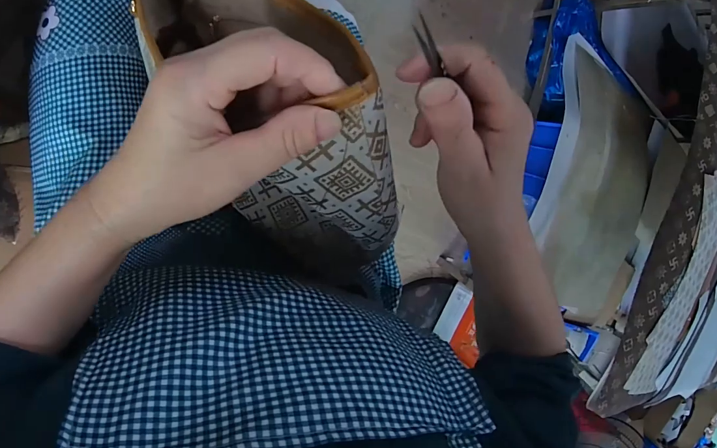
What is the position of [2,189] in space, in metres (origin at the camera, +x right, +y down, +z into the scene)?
(-0.387, -0.027, 0.310)

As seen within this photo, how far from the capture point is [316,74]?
0.557 feet

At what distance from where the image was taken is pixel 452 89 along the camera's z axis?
0.185 meters

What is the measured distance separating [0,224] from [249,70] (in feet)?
1.331

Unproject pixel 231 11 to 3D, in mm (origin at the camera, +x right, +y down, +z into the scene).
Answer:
(-106, -190, 305)

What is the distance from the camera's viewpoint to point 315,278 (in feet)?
1.235

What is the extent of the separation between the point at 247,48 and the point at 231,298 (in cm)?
18.1

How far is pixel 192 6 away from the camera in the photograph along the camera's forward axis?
0.309 metres

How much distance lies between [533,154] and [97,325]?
3.452 feet

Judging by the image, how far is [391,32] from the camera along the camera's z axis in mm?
1047

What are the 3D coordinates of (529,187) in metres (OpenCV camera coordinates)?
(0.482, -0.084, 1.040)

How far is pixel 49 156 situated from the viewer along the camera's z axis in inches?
12.70

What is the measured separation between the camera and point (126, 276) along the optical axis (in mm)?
286

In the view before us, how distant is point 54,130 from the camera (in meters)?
0.313

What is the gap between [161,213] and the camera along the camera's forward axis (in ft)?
0.565
